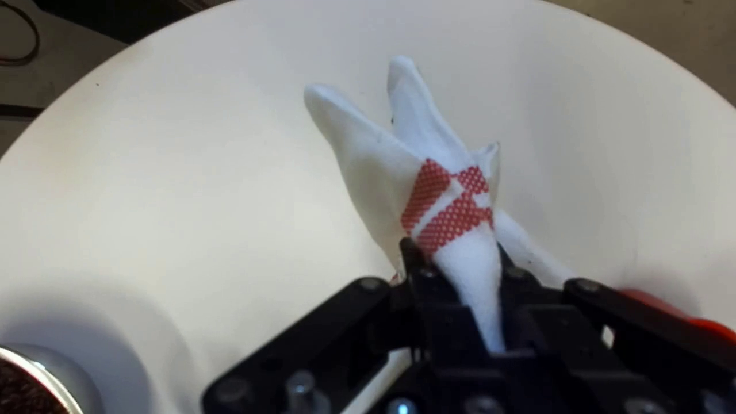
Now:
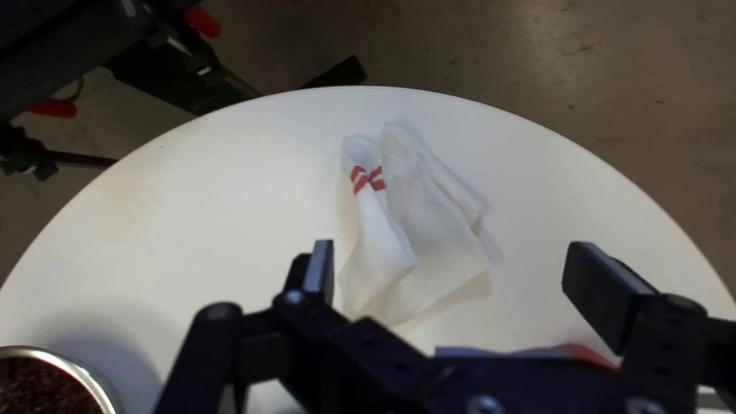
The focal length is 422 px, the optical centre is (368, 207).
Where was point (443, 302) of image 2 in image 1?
hidden
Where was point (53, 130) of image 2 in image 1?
[20, 93]
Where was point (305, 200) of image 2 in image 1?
[284, 138]
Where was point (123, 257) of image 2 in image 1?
[76, 227]
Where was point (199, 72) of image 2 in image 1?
out of view
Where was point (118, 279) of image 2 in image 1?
[73, 252]
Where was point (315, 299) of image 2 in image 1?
on the gripper
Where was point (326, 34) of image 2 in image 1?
out of view
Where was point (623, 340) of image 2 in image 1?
on the gripper
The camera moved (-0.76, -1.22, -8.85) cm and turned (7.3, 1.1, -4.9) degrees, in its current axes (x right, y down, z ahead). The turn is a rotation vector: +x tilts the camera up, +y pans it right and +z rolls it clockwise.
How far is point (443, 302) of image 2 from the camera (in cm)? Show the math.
Same point in image 1: hidden, so can't triangulate
Depth ≈ 45.9 cm
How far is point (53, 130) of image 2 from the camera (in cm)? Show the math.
Same point in image 1: (20, 93)
Lens distortion: small
Corrected for the turn = (20, 93) rotated by (-7.3, -1.1, 4.9) degrees = (26, 119)
Disparity in x = 26 - 53 = -27 px
Pixels from centre = 26 - 368 = -342 px
Depth = (focal length · move right - pixels from centre · move ahead) / disparity = (422 · (-0.76) - (-342) · (-8.85)) / (-27) = (-320.72 - 3026.7) / (-27) = -3347.42 / (-27) = 124.0 cm
